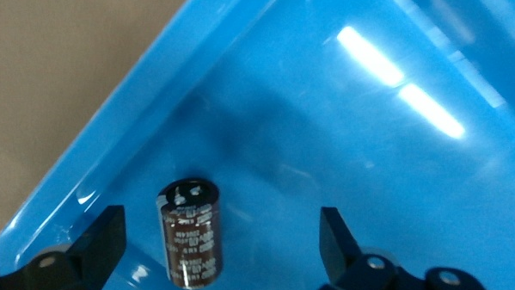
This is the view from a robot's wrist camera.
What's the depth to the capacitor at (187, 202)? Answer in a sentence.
The camera is 6.0 in from the capacitor.
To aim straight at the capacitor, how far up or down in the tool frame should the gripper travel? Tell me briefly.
0.6 in up in the wrist view.
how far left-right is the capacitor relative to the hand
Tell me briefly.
0.6 in to the left or so.
